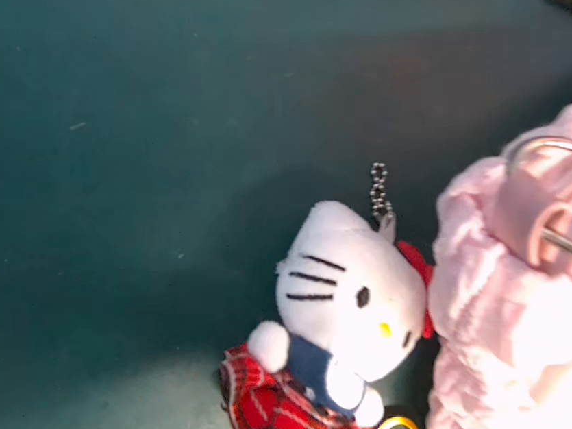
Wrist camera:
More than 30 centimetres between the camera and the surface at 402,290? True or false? false
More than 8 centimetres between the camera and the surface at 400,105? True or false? true
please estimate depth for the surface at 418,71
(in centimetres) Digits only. 18.6
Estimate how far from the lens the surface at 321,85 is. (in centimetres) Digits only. 17.5
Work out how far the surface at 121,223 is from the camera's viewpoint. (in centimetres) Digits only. 15.8
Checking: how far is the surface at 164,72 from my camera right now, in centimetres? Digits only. 16.2
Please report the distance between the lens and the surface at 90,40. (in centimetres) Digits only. 15.7
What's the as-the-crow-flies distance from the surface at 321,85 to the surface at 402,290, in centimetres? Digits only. 8.1
